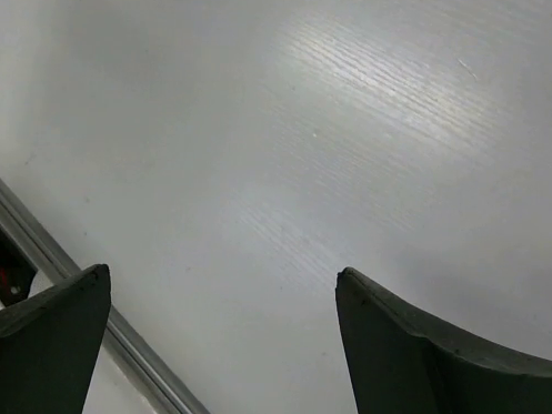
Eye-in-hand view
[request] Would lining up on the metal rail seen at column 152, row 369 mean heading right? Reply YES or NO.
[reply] NO
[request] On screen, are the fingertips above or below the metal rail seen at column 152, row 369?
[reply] The fingertips appear above the metal rail seen at column 152, row 369 in the camera image.
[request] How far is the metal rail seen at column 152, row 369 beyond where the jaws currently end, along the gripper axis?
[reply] Close to 0.093 meters.
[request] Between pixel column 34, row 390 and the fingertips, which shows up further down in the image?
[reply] In the image, pixel column 34, row 390 appears further down.
